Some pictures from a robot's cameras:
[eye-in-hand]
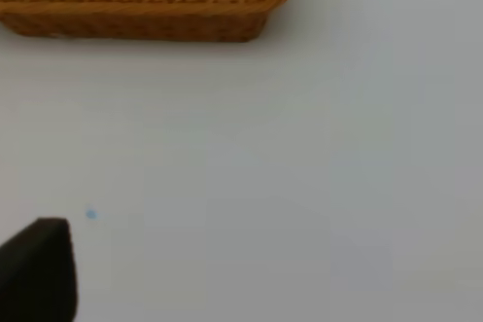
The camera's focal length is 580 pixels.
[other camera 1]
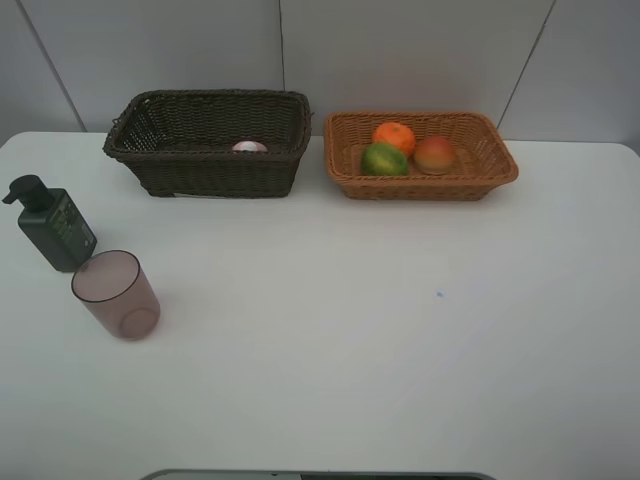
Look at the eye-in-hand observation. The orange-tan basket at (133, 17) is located 417 mm from the end effector's fingertips.
